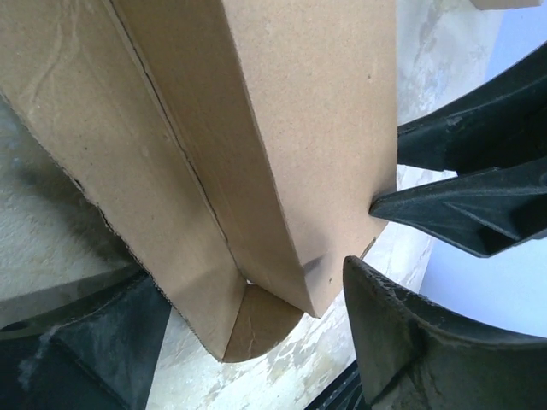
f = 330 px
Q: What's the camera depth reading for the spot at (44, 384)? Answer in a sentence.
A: The spot at (44, 384) sits about 6.2 centimeters away.
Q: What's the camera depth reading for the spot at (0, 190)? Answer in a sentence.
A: The spot at (0, 190) sits about 9.6 centimeters away.
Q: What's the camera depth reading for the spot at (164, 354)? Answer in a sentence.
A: The spot at (164, 354) sits about 16.6 centimeters away.
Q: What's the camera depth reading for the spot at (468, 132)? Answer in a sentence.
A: The spot at (468, 132) sits about 19.1 centimeters away.
